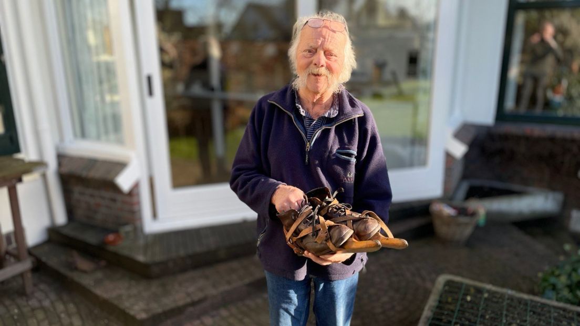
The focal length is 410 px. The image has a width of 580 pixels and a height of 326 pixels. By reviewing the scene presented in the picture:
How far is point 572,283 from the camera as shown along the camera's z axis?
2.78m

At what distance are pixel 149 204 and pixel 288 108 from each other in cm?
219

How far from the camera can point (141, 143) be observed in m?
3.27

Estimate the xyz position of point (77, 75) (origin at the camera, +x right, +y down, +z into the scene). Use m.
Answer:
(-1.83, -0.75, 3.53)

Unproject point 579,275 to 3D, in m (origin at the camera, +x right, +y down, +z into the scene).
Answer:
(1.94, 0.76, 2.74)

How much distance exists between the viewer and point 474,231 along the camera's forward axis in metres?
4.23

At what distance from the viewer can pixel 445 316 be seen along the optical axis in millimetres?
2596

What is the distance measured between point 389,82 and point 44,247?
3.66 m

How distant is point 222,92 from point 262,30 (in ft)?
4.03

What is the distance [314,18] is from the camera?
1573 mm

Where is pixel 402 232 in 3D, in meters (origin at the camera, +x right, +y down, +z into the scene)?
(1.07, 0.66, 3.88)

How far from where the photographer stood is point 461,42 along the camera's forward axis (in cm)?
461

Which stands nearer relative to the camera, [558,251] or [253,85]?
[558,251]

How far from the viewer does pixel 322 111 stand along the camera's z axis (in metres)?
1.65

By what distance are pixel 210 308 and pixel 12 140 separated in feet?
6.72

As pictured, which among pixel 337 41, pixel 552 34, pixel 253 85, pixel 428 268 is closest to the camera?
pixel 337 41

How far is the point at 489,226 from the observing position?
14.3ft

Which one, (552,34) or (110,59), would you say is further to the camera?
(552,34)

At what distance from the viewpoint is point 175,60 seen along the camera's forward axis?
6.53 meters

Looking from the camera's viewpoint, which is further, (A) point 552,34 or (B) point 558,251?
(A) point 552,34

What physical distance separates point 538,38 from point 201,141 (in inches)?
175

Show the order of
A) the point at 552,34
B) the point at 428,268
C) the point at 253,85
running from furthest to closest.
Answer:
the point at 253,85 → the point at 552,34 → the point at 428,268

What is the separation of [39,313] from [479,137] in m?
4.72
